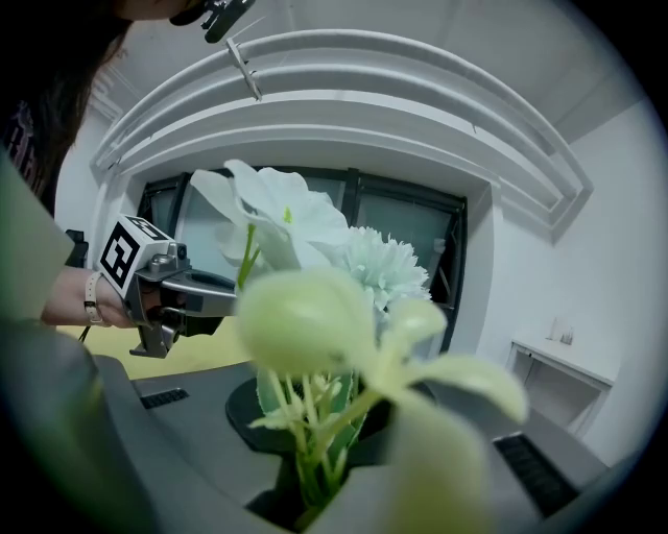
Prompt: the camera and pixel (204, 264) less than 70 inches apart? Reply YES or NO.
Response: YES

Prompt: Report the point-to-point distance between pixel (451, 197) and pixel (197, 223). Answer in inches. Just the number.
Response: 81.6

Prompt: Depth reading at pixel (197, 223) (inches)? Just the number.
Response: 43.8

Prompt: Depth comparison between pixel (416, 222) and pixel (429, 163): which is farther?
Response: pixel (416, 222)

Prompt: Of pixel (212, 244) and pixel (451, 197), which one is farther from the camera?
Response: pixel (212, 244)

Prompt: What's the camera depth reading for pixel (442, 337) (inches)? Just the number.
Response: 39.1

